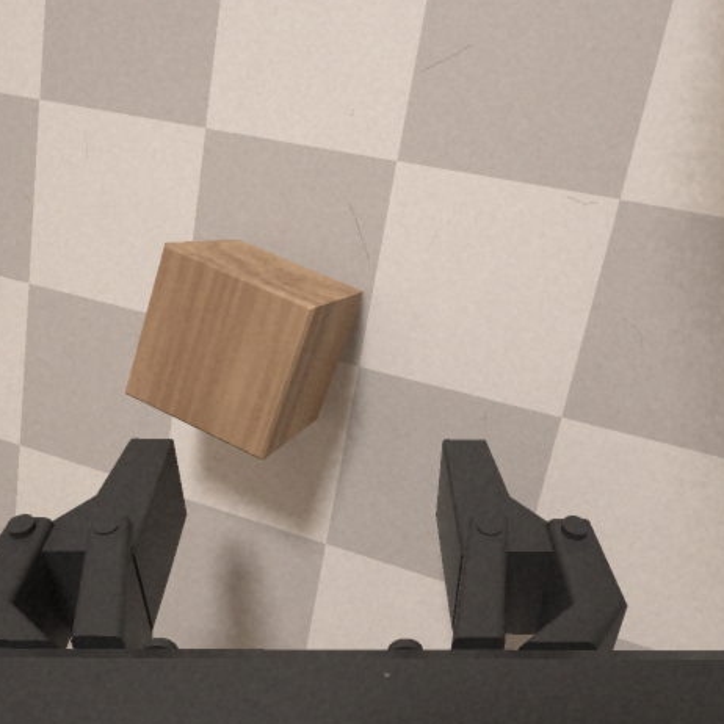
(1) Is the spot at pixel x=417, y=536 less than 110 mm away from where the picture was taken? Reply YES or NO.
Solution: NO.
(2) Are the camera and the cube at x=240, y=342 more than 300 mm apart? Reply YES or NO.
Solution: NO.
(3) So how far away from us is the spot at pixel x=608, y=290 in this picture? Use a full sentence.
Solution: Relative to the camera, the spot at pixel x=608, y=290 sits at a depth of 157 mm.
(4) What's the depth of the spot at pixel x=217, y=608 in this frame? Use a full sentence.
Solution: Looking through the camera, the spot at pixel x=217, y=608 is about 204 mm away.
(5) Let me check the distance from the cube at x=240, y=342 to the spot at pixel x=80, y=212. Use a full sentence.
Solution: The actual distance between the cube at x=240, y=342 and the spot at pixel x=80, y=212 is close to 80 mm.
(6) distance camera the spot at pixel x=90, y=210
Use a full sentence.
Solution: The camera sees the spot at pixel x=90, y=210 at a depth of 191 mm.
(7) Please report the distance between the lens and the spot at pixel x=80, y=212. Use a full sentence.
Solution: The image puts the spot at pixel x=80, y=212 at a depth of 192 mm.
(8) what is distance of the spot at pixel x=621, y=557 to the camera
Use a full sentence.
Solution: The range from the camera to the spot at pixel x=621, y=557 is 167 mm.
